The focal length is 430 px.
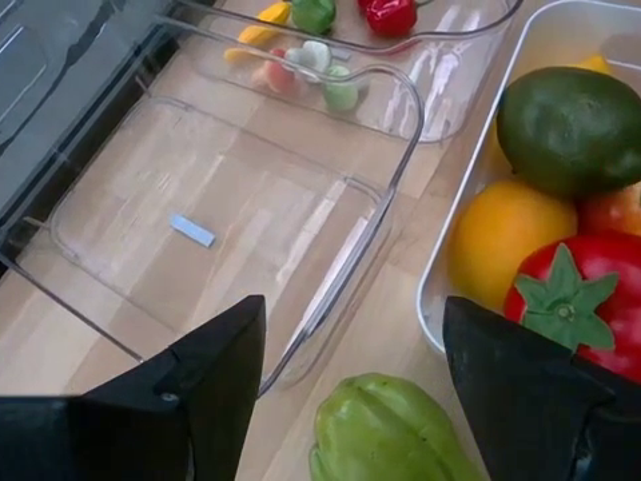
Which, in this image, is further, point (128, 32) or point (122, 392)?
point (128, 32)

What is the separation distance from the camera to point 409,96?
0.314 m

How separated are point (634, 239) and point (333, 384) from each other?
162 mm

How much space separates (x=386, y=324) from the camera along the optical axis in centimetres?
25.8

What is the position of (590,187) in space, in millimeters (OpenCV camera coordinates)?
(116, -23, 189)

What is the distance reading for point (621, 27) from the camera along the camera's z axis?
23.0 cm

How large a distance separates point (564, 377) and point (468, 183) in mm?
156

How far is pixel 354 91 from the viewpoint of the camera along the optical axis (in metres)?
0.306

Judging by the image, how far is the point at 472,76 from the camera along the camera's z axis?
1.025 ft

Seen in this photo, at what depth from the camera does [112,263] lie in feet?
0.971

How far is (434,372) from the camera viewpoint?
245 mm

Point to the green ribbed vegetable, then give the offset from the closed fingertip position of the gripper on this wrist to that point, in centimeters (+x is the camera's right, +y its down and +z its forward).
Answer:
(390, 430), offset (2.4, 6.3, 8.0)

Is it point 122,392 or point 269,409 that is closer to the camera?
point 122,392

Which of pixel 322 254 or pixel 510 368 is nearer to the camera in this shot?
pixel 510 368

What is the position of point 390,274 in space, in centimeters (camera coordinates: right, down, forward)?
(4.3, 2.1, 26.8)

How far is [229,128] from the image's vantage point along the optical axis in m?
0.324

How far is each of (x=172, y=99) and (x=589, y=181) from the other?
29.3 cm

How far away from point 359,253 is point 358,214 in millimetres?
27
